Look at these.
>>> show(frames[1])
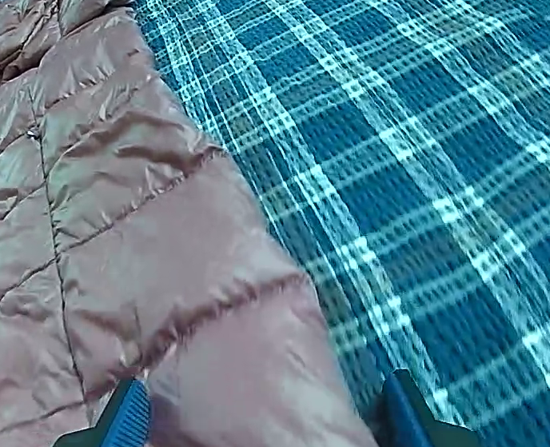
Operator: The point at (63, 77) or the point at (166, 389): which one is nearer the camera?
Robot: point at (166, 389)
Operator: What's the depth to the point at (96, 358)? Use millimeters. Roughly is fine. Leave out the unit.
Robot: 141
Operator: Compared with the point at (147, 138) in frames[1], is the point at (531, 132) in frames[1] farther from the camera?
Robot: No.
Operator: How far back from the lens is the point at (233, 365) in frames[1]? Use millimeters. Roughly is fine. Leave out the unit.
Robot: 117
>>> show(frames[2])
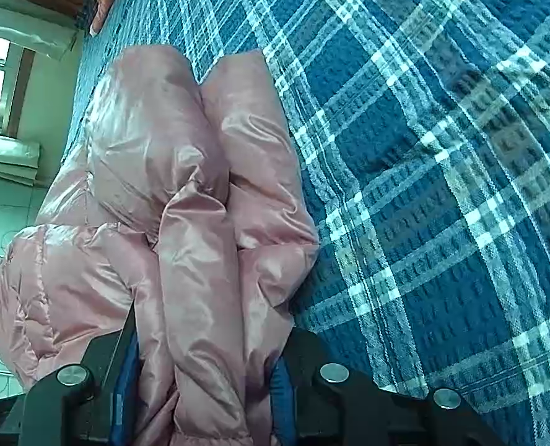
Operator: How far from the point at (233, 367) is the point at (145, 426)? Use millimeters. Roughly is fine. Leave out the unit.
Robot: 29
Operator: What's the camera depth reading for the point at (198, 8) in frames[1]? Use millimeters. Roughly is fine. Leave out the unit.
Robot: 294
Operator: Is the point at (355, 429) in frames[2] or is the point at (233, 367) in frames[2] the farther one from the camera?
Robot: point at (233, 367) in frames[2]
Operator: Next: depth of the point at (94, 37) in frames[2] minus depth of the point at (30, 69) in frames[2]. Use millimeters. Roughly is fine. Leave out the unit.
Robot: -528
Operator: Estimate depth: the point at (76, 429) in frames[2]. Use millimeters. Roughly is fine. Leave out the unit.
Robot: 65
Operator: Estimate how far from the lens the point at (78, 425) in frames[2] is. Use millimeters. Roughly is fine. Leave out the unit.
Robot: 66
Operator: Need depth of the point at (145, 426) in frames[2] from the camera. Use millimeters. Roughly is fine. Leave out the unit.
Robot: 86
